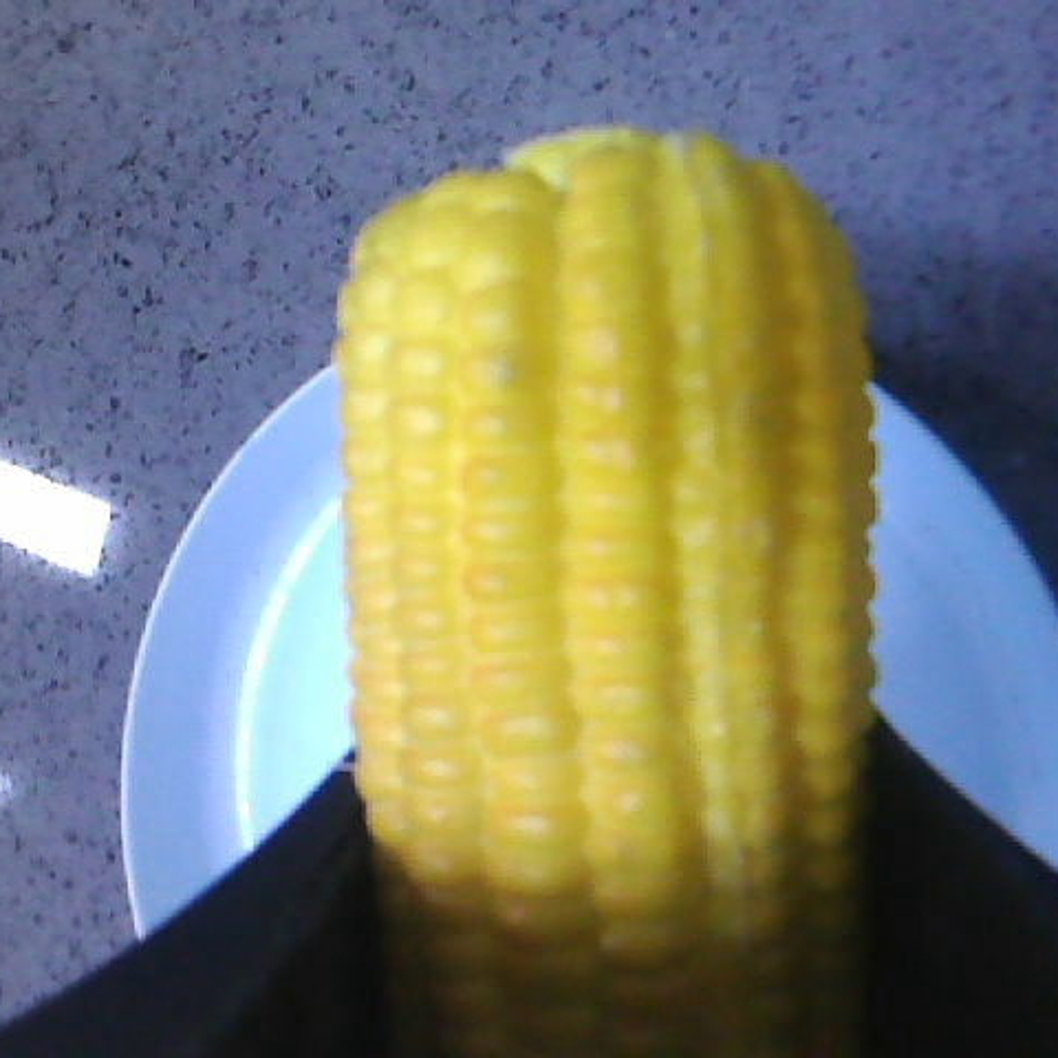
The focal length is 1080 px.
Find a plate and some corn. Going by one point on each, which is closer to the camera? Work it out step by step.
Plate: pixel (239, 699), depth: about 23.2 cm
Corn: pixel (600, 353), depth: about 7.9 cm
Comparison: 7.9 < 23.2
Closer to the camera: corn
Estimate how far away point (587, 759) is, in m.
0.079
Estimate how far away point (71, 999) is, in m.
0.065
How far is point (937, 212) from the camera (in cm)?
20.6
